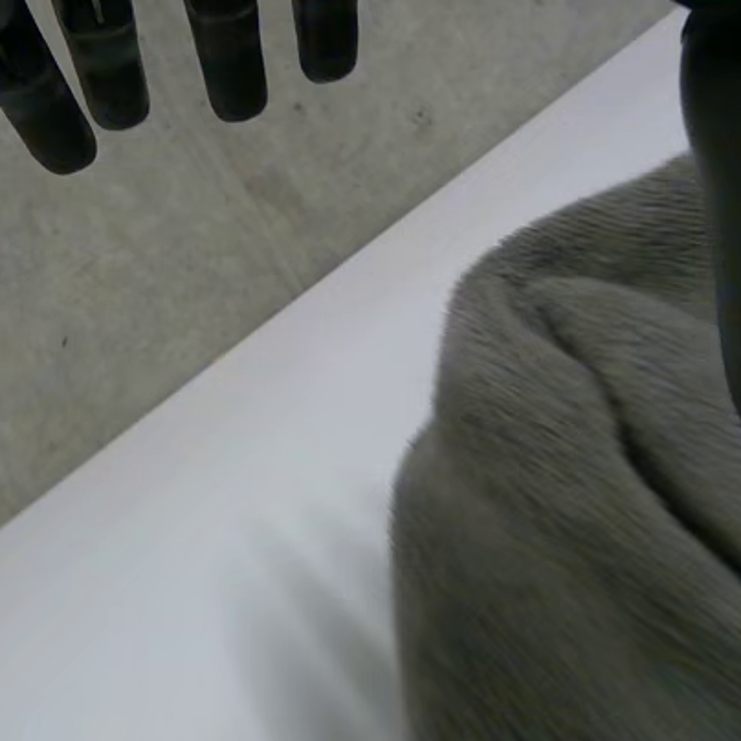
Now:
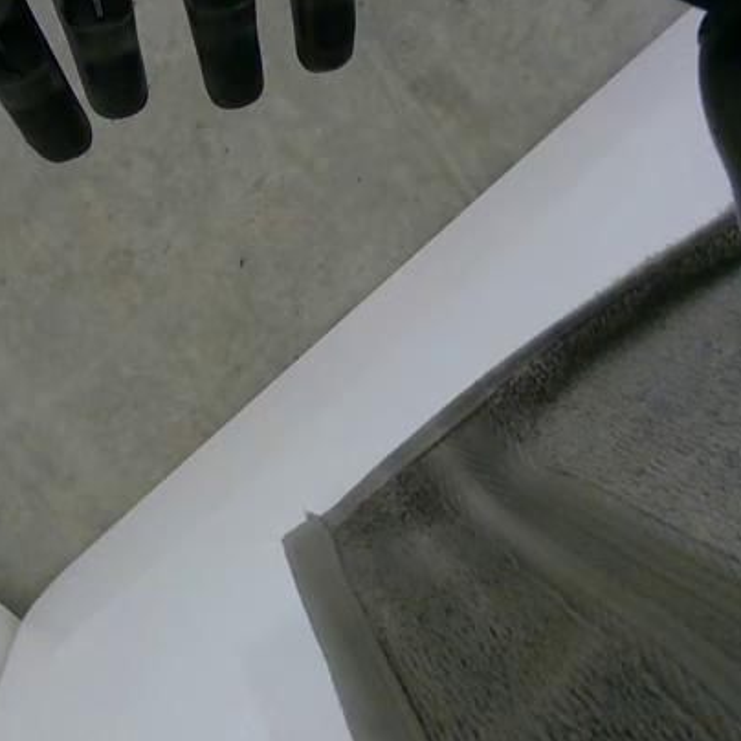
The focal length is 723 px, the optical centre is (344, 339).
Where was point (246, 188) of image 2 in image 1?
[74, 269]
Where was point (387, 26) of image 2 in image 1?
[228, 127]
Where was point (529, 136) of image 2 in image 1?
[355, 239]
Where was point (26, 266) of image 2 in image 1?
out of view
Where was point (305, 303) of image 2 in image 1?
[127, 384]
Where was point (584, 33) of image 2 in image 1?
[411, 151]
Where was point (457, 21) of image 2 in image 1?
[295, 128]
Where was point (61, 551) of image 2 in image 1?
out of view
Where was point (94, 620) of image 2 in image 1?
out of view
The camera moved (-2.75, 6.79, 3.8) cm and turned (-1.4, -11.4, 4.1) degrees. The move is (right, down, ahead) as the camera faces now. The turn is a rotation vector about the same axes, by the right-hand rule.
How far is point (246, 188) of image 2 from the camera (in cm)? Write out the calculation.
Same point in image 1: (74, 269)
Lens distortion: small
Corrected for the turn = (74, 269) rotated by (1.4, 11.4, -4.1) degrees = (223, 269)
Parallax in y = 269 − 188 = 81 px
Pixels from centre = 269 − 339 = -70 px
Depth = (focal length × move down − pixels from centre × move ahead) / parallax = (723 × 6.79 − (-70) × 3.8) / 81 = (4909.17 − (-266)) / 81 = 5175.17 / 81 = 63.9 cm
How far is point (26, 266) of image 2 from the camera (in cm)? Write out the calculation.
Same point in image 1: out of view, so can't triangulate
Depth by eye ≈ 59.7 cm
